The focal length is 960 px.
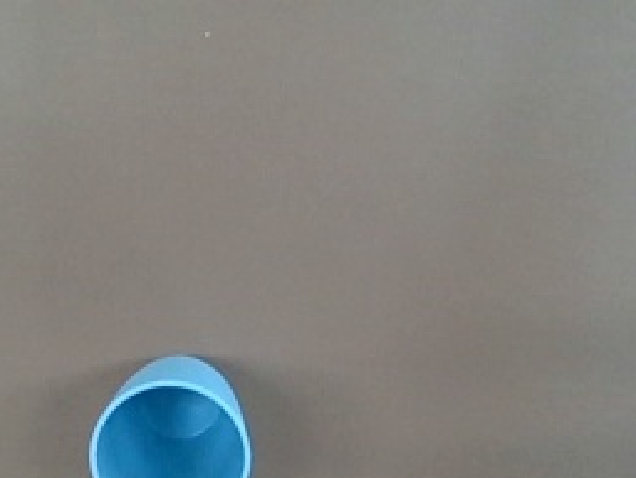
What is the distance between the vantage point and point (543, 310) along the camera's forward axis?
1.874ft

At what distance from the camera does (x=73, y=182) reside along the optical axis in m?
0.538

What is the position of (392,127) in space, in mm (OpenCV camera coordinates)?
(40, -61, 551)

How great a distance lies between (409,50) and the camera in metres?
0.548

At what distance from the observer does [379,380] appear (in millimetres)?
567

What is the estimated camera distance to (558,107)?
559mm

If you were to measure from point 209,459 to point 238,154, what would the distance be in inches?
6.77

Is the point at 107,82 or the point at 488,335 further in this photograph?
the point at 488,335

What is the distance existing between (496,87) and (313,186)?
0.378ft

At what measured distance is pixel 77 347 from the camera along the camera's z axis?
548mm

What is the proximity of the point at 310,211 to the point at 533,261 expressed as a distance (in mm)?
132

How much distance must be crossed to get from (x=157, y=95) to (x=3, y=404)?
0.202 metres

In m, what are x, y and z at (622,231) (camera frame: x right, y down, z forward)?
(0.173, -0.003, 0.570)

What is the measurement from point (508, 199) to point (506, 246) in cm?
2.7

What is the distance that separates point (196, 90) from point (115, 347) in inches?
6.10

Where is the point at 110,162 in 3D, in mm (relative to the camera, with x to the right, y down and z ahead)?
(-118, -43, 538)

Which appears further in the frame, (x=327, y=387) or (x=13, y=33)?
(x=327, y=387)

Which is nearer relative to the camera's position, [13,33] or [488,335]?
[13,33]

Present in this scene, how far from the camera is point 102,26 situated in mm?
530

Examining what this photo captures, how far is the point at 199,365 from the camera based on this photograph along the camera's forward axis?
0.535 metres

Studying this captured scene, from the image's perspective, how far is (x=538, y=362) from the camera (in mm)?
574
